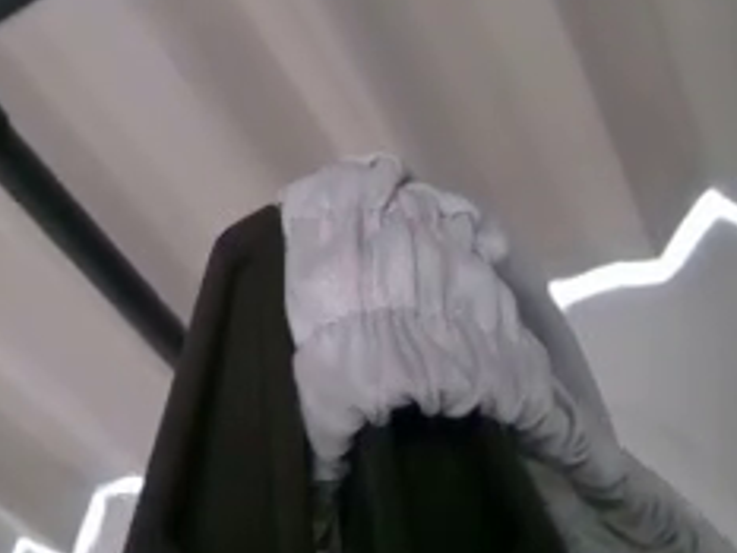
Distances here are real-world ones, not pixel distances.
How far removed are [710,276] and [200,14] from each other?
33.19 inches

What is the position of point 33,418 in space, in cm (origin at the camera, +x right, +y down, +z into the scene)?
(-49.4, 21.1, 146.6)

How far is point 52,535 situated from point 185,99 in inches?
31.98

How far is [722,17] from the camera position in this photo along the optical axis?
1331 mm

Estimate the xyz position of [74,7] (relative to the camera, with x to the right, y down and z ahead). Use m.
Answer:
(-0.315, -0.289, 1.069)

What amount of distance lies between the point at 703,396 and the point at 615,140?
0.361m

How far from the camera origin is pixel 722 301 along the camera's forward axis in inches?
60.29

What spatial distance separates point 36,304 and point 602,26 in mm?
795

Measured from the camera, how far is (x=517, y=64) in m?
1.304

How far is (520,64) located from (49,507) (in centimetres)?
97.9

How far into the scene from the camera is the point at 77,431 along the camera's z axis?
1.516 meters

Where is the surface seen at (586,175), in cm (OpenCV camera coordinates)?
(29.1, -13.9, 146.6)

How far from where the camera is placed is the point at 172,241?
1.324m

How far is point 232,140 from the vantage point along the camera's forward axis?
1.267 m

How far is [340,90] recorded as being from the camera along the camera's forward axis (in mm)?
1255

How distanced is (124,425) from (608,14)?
88.7cm

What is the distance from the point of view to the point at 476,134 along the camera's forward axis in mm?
1363

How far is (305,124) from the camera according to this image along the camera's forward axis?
1.281 meters
